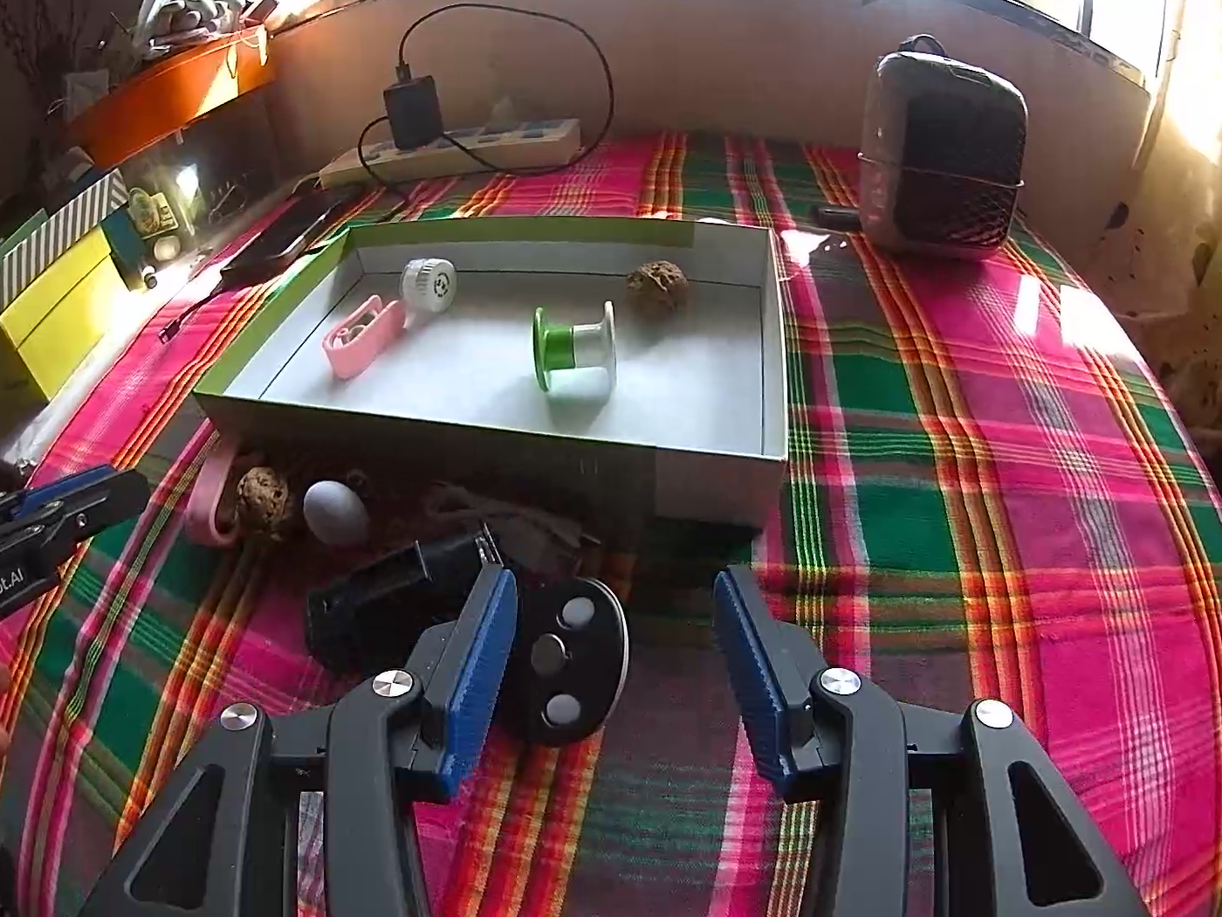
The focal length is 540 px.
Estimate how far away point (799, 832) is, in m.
0.106
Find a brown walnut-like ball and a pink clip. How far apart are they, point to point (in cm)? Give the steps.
Brown walnut-like ball: at (659, 286), depth ≈ 22.6 cm
Pink clip: at (378, 321), depth ≈ 23.3 cm
Difference across the image ≈ 13.2 cm
Depth difference = 23.3 - 22.6 = 0.7 cm
Total distance = sqrt(difference across the image^2 + depth difference^2) = sqrt(13.2^2 + 0.7^2) = 13.2 cm
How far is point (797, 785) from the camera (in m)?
0.062
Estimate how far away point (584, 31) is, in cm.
41.5
